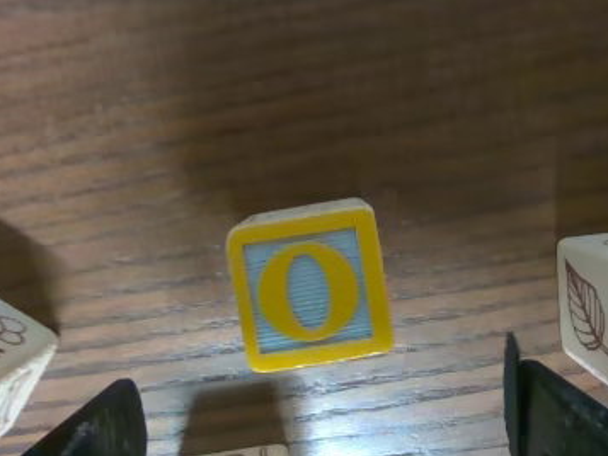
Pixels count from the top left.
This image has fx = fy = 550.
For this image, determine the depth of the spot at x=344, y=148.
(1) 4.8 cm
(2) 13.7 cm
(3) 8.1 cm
(2) 13.7 cm
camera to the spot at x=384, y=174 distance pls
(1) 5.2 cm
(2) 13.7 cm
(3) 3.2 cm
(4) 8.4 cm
(2) 13.7 cm
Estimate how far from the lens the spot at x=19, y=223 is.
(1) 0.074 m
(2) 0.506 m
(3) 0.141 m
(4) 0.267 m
(3) 0.141 m
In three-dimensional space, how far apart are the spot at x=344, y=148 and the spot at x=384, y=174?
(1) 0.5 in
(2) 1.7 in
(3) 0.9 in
(1) 0.5 in
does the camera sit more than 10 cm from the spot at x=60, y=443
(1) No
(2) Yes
(1) No
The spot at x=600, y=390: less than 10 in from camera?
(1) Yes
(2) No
(1) Yes
